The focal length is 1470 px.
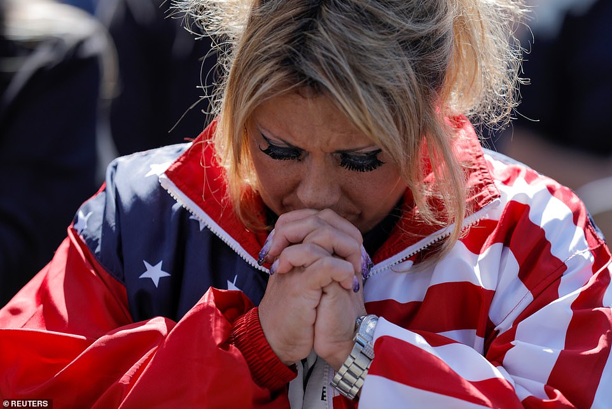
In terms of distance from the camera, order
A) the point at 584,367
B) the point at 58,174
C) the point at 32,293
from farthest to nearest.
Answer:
the point at 58,174
the point at 32,293
the point at 584,367

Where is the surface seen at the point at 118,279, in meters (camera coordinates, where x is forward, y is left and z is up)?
(3.80, 0.48, -0.19)

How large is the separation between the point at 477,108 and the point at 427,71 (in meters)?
0.71

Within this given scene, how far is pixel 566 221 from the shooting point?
3.69 meters

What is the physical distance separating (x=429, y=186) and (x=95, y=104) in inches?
101

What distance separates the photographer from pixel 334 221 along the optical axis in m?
3.41

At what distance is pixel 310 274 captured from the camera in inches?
130

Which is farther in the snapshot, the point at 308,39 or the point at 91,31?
the point at 91,31

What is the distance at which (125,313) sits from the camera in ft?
12.4

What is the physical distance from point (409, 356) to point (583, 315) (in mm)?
430

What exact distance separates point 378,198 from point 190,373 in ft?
2.34

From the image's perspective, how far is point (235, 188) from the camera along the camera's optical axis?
3.90 meters

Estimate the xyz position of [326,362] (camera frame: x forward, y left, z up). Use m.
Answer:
(3.45, -0.05, -0.37)

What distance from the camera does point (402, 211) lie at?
154 inches

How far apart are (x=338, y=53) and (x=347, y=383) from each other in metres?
0.73

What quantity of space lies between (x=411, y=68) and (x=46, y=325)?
108 centimetres

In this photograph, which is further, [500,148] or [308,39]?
[500,148]

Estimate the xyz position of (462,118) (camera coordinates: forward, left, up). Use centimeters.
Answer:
(404, -43, 24)

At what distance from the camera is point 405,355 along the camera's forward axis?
10.3 feet

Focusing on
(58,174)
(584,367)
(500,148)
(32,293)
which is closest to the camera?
(584,367)

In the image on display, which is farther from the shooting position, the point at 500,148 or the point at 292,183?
the point at 500,148

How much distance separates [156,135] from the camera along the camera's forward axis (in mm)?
7676

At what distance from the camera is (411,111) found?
3.36 meters
